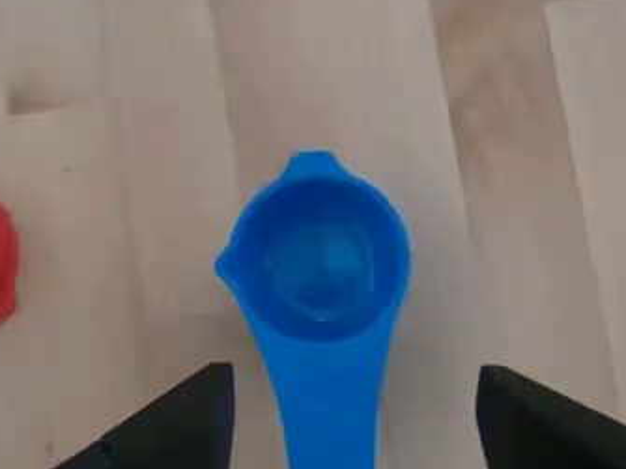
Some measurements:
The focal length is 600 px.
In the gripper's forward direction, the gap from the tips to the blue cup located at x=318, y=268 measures 10.6 centimeters.
